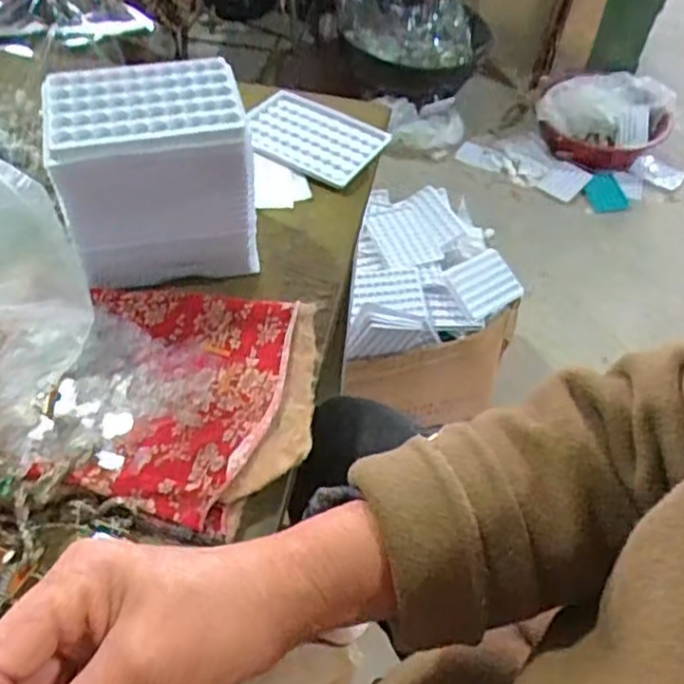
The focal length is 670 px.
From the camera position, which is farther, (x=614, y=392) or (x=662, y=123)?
(x=662, y=123)

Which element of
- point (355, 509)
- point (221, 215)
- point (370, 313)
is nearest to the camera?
point (355, 509)

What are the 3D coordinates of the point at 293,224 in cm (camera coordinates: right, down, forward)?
(-4.1, -9.9, 56.7)

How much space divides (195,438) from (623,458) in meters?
0.249

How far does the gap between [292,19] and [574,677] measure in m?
1.891

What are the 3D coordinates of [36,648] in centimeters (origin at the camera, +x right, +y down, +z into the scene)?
(-10.3, 10.3, 22.7)

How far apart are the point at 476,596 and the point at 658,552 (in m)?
0.083

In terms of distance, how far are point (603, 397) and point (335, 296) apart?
24.8cm

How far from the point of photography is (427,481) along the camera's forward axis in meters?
0.286

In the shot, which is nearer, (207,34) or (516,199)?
(516,199)

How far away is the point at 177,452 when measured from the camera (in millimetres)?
415

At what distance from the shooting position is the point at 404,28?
1.860m

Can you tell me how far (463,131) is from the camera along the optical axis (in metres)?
1.906

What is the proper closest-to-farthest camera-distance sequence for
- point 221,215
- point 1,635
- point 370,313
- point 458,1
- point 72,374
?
point 1,635
point 72,374
point 221,215
point 370,313
point 458,1

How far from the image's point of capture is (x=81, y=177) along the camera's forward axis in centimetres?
43.0

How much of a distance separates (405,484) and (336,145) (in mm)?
420

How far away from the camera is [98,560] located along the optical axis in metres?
0.244

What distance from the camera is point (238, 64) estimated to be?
2.034m

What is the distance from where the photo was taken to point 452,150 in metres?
1.888

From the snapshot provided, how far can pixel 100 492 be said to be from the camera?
1.292 feet

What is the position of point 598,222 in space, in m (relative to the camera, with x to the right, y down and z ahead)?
(0.661, -0.308, 1.740)

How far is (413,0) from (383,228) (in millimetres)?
1124

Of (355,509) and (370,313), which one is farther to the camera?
(370,313)
